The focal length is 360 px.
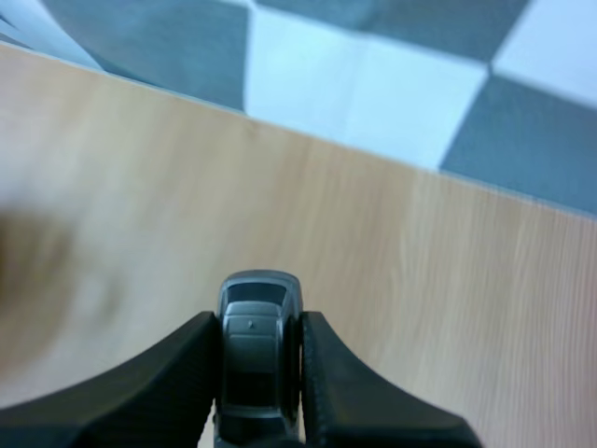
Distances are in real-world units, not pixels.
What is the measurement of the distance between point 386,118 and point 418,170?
0.158 ft

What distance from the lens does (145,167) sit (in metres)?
0.27

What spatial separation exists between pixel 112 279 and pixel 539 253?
0.30 m

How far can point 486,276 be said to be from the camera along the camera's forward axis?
252mm

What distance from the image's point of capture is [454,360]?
235 millimetres

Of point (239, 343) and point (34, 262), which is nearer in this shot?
point (239, 343)

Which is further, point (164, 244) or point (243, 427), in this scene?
point (164, 244)

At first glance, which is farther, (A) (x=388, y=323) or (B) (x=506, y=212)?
(B) (x=506, y=212)

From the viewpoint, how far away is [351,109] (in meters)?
0.26

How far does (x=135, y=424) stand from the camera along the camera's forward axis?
6.2 centimetres

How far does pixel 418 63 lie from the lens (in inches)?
8.87

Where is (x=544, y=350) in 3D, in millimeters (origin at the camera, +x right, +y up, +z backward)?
(162, -82, -238)

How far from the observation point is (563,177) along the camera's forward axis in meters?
0.25

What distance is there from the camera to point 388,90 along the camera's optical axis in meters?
0.24

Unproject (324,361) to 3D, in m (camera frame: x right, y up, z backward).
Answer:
(0.005, -0.030, -0.080)

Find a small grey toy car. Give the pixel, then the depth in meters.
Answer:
[257,350], 0.102 meters

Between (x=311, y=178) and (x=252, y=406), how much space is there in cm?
19.3

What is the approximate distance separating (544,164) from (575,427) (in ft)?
0.56
